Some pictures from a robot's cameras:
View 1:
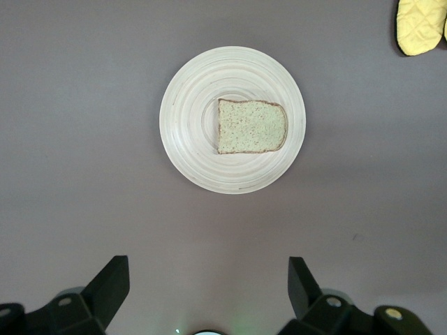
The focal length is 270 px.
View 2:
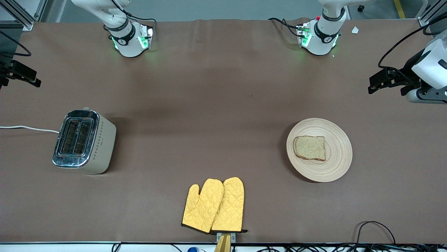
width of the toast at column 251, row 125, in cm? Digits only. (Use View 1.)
14.3
